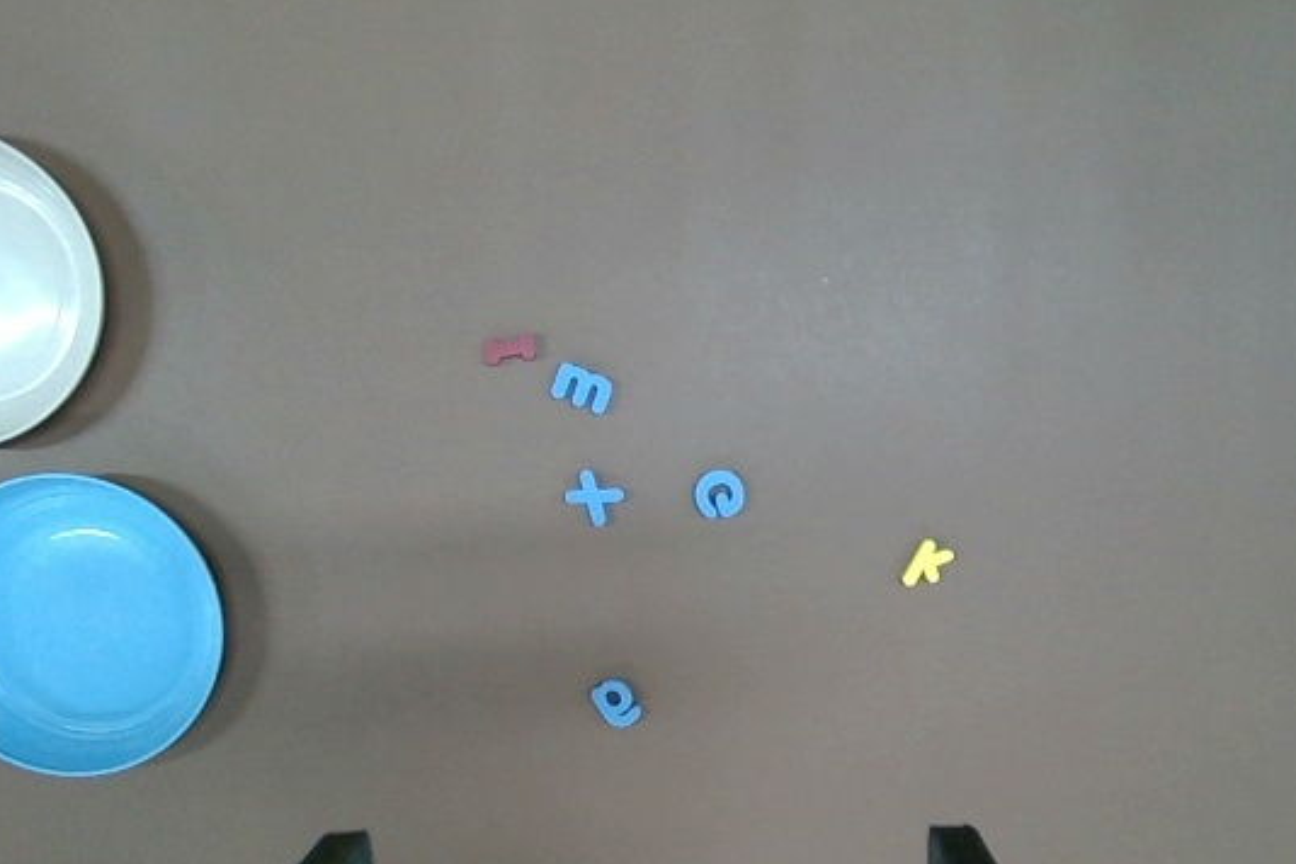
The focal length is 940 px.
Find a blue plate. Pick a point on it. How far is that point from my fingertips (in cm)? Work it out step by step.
Where the fingertips would meet: pixel (654, 843), depth ≈ 16.4 cm
Blue plate: pixel (76, 600), depth ≈ 61.3 cm
Ahead = object depth - fingertip depth = 61.3 - 16.4 = 44.9 cm
Right of the fingertips ≈ -41.1 cm
Down from the fingertips ≈ 0.6 cm
Distance = √(ahead² + right² + down²) = √(44.9² + (-41.1)² + 0.6²) = 60.9 cm
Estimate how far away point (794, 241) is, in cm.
59.9
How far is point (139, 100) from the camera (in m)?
0.588
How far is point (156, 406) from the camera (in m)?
0.607
